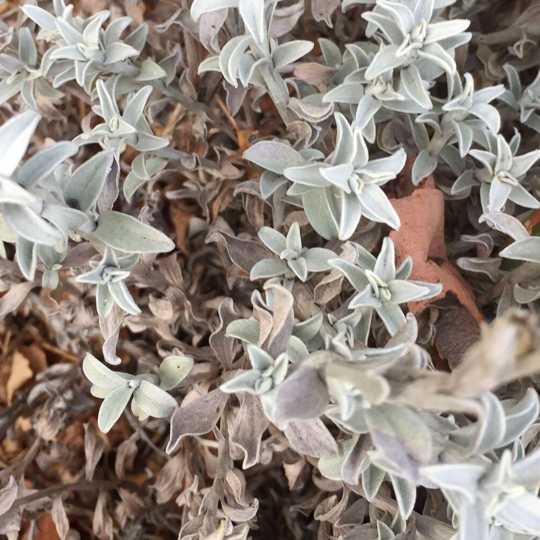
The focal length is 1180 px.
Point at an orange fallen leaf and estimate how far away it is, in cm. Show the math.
Position in the image: (428, 247)
Edge pixels: (409, 195), (479, 322)
Span in pixels = √((479 − 409)² + (322 − 195)²) = 145 px
Real span ≈ 4.0 cm
Distance = focal length × real span ÷ span in pixels = 1180 × 4.0 ÷ 145 = 32.6 cm
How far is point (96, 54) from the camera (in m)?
0.313
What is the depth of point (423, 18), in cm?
31.0
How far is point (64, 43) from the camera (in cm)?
31.7
